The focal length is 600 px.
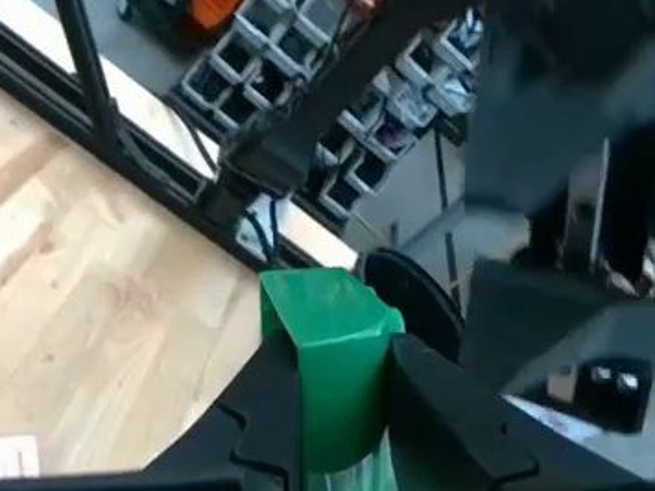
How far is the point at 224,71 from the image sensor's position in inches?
88.06

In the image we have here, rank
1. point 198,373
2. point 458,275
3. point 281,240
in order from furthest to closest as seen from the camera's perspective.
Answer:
point 458,275, point 281,240, point 198,373

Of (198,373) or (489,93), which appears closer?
(489,93)

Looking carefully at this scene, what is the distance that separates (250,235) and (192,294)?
0.394 feet

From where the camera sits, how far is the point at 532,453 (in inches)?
2.49

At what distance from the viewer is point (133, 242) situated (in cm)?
60.1

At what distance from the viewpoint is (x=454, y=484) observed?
0.07 meters

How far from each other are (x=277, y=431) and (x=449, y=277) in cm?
330.8

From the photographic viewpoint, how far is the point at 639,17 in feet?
0.48

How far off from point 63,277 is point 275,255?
10.77 inches

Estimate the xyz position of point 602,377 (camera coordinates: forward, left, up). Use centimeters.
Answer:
(20.6, -9.3, -4.5)

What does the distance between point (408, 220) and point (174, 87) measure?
1537mm

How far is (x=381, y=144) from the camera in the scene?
2.35 meters

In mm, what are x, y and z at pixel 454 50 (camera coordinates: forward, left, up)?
(2108, -437, 675)

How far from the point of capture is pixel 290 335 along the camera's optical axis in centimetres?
9.1

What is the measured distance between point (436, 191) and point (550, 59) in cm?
384.8

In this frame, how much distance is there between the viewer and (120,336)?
517 mm

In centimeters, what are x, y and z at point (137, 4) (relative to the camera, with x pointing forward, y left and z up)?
(256.7, 83.4, 105.3)

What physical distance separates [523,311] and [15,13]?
73.6cm

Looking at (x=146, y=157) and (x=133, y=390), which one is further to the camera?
(x=146, y=157)

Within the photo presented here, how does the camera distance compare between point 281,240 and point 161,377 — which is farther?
point 281,240

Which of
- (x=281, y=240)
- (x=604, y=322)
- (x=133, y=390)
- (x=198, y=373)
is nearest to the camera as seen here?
(x=604, y=322)

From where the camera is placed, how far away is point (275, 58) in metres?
2.20
